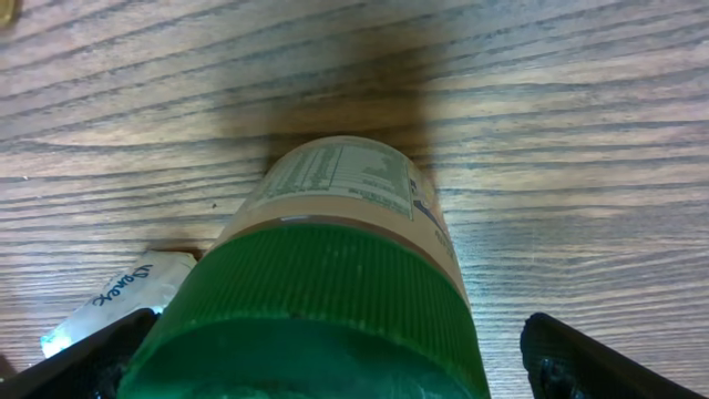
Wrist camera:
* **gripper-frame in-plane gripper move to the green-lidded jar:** 4 millimeters left and 37 millimeters up.
